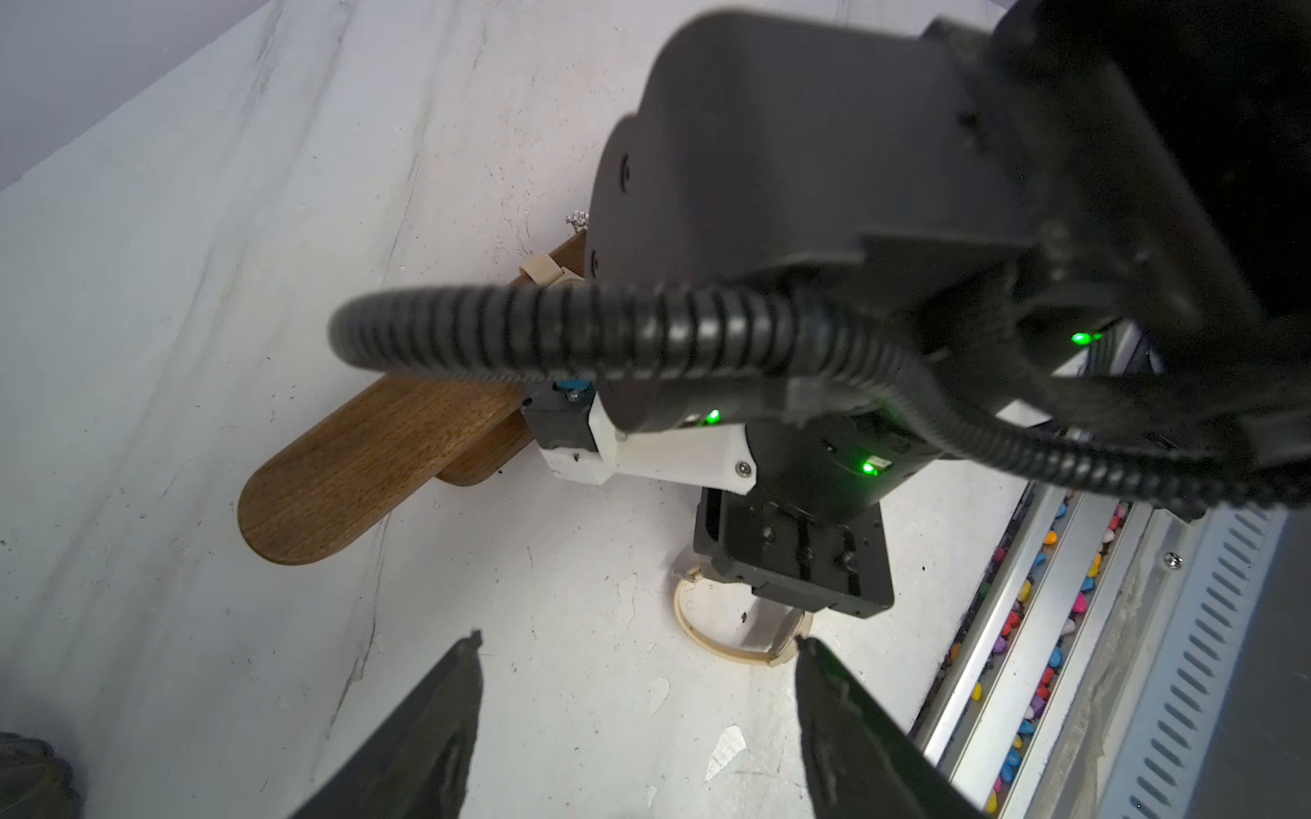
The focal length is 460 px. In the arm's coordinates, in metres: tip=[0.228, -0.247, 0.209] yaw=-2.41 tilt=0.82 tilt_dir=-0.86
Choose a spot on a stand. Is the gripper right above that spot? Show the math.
Stand: pixel (369, 469)
Going straight down, the gripper lands at: (640, 611)
Offset right in the image ≈ -0.125 m
Offset up in the image ≈ 0.061 m
Image right, in the arm's axes = (cos(yaw), sin(yaw)) = (cos(-2.41), sin(-2.41)) = (-0.744, -0.668)
Image up, in the arm's axes = (-sin(yaw), cos(yaw)) = (0.668, -0.744)
Move = offset right · image right + offset up · image up = -0.125 · (-0.744, -0.668) + 0.061 · (0.668, -0.744) = (0.134, 0.038) m
Goal = tip + move = (0.228, -0.247) + (0.134, 0.038) = (0.362, -0.209) m
Distance to move = √(0.134² + 0.038²) = 0.139 m
Lined up (within 0.02 m)? 0.139 ≥ 0.02, so no
